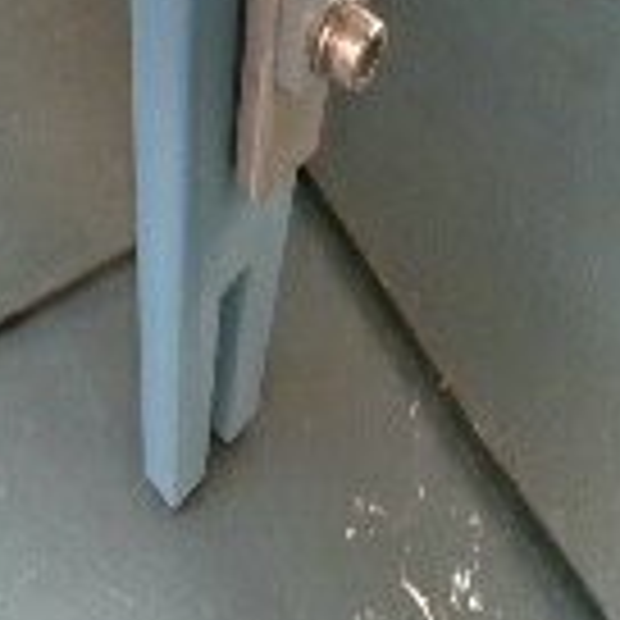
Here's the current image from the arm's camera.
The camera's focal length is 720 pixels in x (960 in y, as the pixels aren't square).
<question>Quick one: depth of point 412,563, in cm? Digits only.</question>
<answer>24</answer>
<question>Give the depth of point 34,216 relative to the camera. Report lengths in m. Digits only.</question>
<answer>0.25</answer>
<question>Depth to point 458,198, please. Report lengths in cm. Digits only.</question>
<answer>26</answer>
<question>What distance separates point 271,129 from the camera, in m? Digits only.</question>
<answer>0.15</answer>
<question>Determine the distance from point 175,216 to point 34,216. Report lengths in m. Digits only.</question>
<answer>0.12</answer>
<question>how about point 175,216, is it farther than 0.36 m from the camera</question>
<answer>no</answer>
